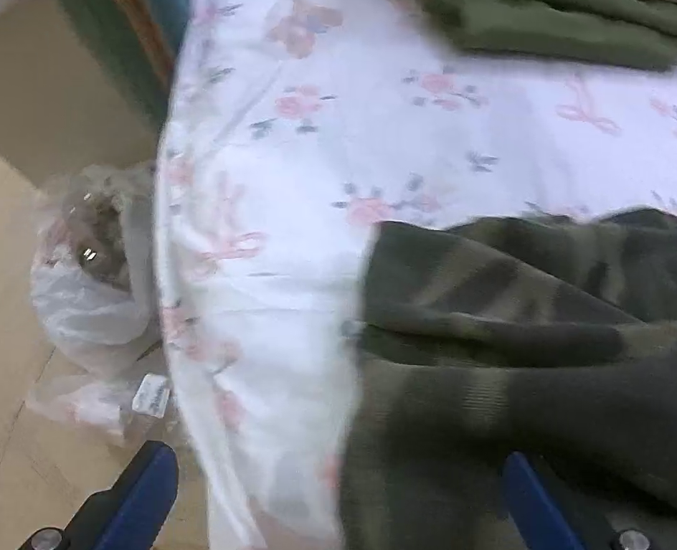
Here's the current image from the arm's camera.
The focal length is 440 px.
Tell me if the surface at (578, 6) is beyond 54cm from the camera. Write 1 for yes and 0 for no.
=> 0
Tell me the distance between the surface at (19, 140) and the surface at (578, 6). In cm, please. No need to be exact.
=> ~75cm
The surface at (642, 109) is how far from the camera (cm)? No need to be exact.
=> ~26cm
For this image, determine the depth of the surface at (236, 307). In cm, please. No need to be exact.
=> ~22cm
